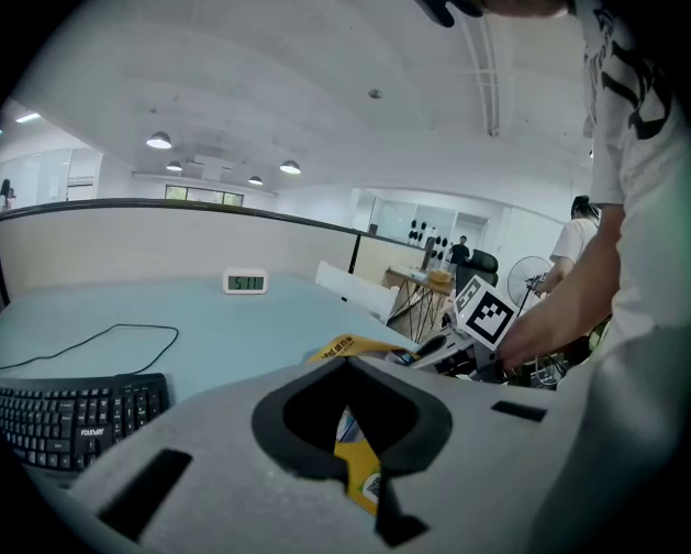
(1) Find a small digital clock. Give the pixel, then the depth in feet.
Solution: (245, 284), 1.5 feet
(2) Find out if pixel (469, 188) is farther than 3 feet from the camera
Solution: Yes
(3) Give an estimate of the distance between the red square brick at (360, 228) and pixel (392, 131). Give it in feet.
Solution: I can't answer that: there isn't a red square brick in the photo.
